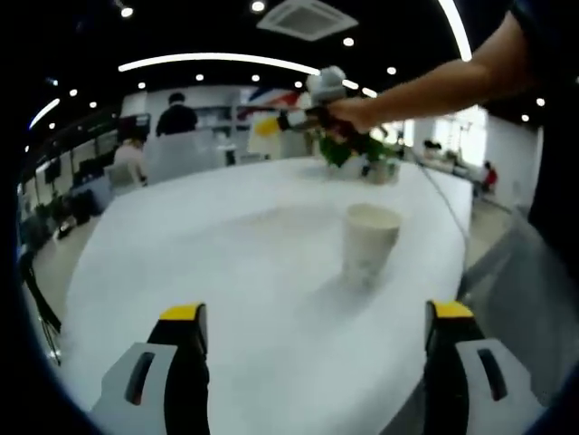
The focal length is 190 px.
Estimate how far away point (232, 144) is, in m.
2.710
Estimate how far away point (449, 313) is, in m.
0.079
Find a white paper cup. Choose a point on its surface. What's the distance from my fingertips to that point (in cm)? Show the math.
Where the fingertips would meet: pixel (305, 297), depth ≈ 12.4 cm
White paper cup: pixel (371, 226), depth ≈ 20.6 cm
Forward = object depth - fingertip depth = 20.6 - 12.4 = 8.2 cm
Right of the fingertips ≈ 7.2 cm
Down from the fingertips ≈ -4.7 cm
Distance = √(forward² + right² + down²) = √(8.2² + 7.2² + (-4.7)²) = 11.9 cm
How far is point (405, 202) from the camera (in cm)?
60.8
